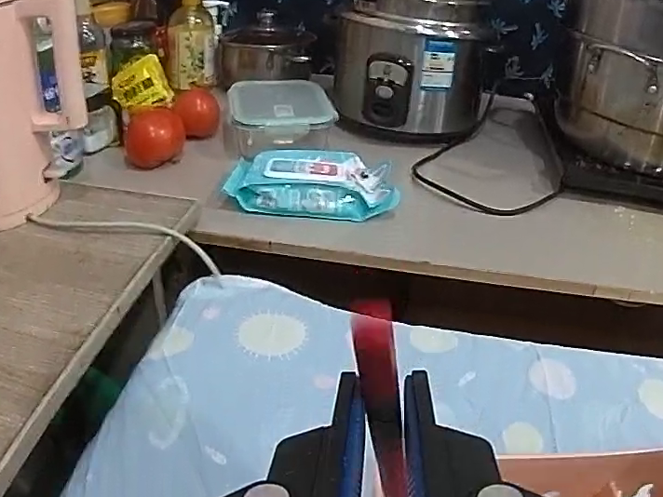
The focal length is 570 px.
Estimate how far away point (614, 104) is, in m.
0.736
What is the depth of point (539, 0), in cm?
101.4
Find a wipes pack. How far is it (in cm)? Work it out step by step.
Pixel: (279, 182)
Opposite edges: (228, 176), (398, 190)
Apparent size = √((398 - 228)² + (190 - 176)²) = 171 px
Real size ≈ 20.4 cm
Depth = focal length × real size / apparent size = 570 × 20.4 / 171 = 68.0 cm
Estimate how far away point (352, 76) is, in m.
0.840
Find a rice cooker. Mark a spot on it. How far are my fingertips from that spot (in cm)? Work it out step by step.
Where the fingertips would meet: at (381, 387), depth ≈ 13.1 cm
Rice cooker: at (414, 39), depth ≈ 78.6 cm
Ahead = object depth - fingertip depth = 78.6 - 13.1 = 65.5 cm
Right of the fingertips ≈ 4.6 cm
Down from the fingertips ≈ -31.9 cm
Total distance = √(ahead² + right² + down²) = √(65.5² + 4.6² + (-31.9)²) = 73.0 cm
